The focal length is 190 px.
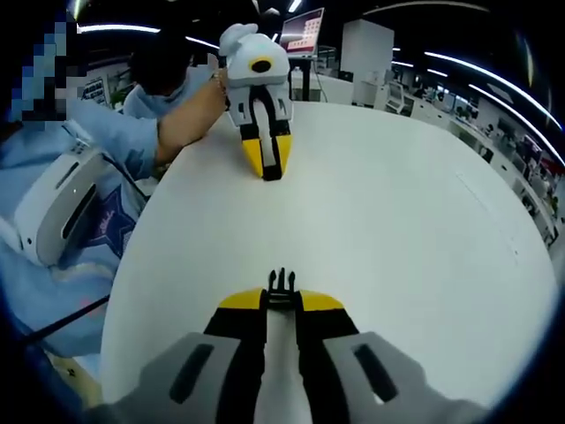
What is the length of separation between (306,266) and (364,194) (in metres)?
0.118

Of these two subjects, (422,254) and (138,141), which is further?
(138,141)

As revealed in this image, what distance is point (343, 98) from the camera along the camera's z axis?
5.526ft

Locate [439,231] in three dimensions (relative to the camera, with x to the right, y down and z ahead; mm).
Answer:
(186, 25, 162)

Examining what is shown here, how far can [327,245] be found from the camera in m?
0.155

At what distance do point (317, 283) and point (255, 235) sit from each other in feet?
0.222

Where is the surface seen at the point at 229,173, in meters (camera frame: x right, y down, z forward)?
(-0.067, -0.048, 0.232)

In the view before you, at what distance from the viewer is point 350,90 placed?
63.59 inches

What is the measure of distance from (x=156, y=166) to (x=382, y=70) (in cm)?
454.3

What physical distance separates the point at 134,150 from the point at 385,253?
0.389m

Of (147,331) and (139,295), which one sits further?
(139,295)

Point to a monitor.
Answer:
[300, 35]

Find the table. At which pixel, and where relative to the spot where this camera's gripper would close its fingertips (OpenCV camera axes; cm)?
(424, 221), offset (15.7, -4.2, 4.7)

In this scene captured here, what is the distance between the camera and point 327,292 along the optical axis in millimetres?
124

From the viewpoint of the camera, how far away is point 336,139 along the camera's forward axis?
32.2 cm

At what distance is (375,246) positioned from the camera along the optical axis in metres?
0.152

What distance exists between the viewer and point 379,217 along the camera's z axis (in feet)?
0.585

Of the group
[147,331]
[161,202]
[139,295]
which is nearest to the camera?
[147,331]

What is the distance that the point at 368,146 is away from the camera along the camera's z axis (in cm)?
31.0
